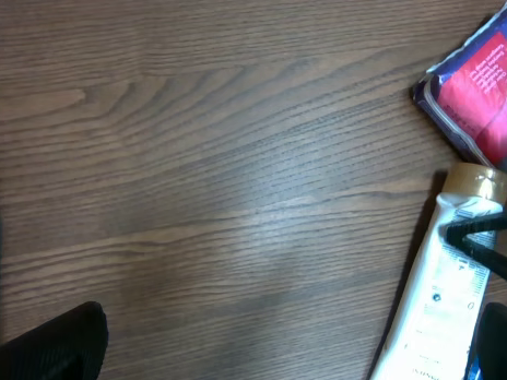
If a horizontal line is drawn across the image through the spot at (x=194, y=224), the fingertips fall below it.
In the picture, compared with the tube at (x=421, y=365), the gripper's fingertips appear higher.
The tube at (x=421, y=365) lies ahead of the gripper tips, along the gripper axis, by 123 millimetres.
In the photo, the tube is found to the right of the gripper.
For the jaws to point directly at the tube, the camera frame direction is down.
